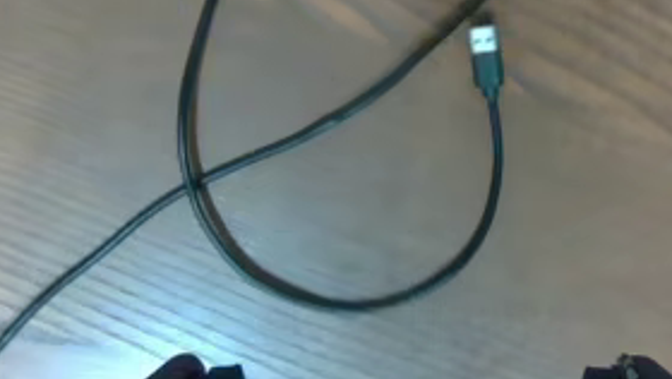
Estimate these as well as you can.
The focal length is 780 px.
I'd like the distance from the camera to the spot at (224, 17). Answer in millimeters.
384 mm

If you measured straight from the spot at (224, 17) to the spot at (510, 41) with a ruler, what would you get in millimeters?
143 mm

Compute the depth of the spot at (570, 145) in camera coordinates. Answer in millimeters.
387 mm

